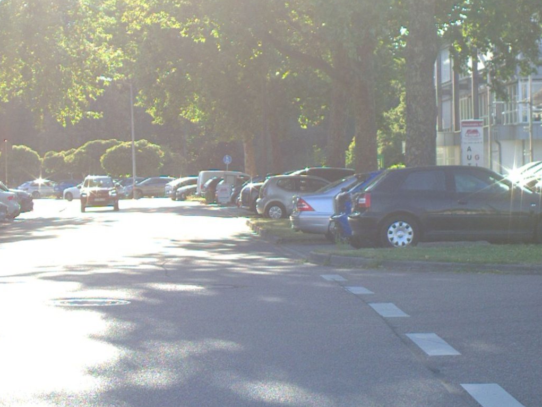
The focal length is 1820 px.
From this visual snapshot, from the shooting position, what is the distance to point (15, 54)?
78437mm

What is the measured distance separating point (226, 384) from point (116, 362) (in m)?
1.40

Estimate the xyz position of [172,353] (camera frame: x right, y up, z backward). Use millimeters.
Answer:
(-760, -1154, -14046)

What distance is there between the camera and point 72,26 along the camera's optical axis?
79394 mm

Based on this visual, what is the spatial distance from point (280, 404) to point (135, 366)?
1968mm

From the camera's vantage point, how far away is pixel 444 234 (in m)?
29.4

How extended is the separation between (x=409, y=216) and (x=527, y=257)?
10.1 feet

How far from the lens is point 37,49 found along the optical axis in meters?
79.4

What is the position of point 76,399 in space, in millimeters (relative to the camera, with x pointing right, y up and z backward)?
(-1249, -1252, -11668)

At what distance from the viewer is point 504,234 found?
29385 mm

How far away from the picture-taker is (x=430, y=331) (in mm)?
15995

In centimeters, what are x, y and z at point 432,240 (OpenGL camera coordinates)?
(260, -59, -2942)

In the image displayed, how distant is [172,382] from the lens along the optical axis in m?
12.5

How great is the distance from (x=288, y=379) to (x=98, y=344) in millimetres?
2439

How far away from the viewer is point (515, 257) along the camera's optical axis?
2695 centimetres

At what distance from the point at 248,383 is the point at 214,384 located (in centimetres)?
27

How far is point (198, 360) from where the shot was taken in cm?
1367
